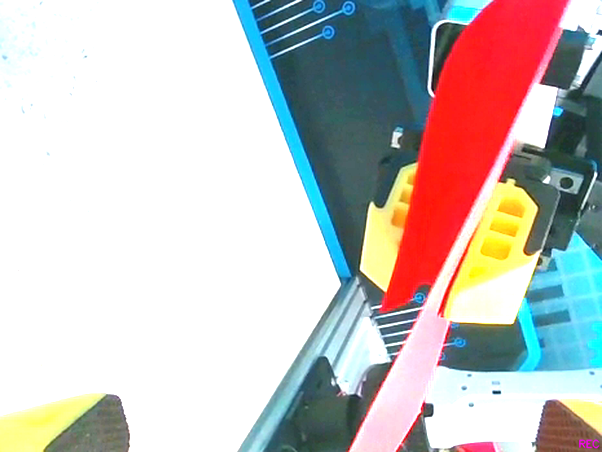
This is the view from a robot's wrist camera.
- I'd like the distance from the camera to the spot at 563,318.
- 29.1 inches
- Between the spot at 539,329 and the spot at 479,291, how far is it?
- 26.0 inches
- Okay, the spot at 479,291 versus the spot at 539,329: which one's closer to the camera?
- The spot at 479,291
